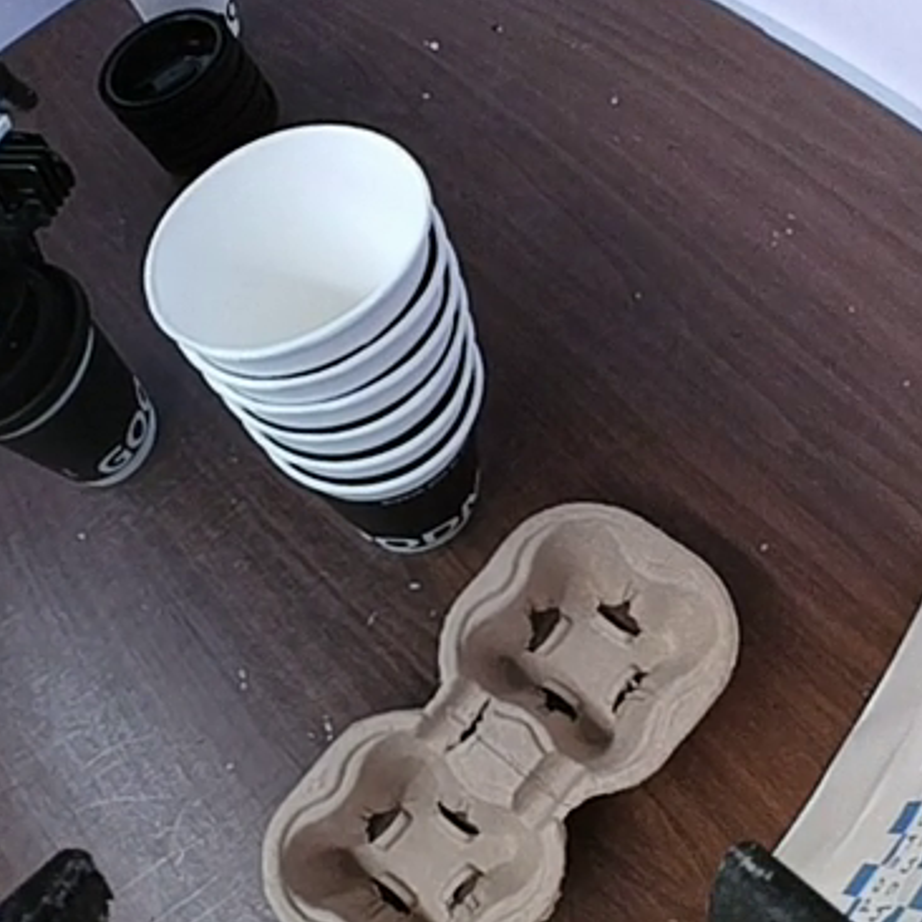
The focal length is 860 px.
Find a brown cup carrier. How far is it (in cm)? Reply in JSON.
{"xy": [588, 648], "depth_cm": 35.9}
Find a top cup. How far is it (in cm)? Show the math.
Pixel: (290, 253)
Opposite edges: (156, 321), (426, 185)
Size in the image = √((426 − 156)² + (321 − 185)²) = 302 px
Real size ≈ 8.7 cm
Distance = focal length × real size / size in the image = 860 × 8.7 / 302 = 24.8 cm
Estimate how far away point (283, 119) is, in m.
0.548
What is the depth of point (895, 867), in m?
0.188
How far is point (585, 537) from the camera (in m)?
0.348
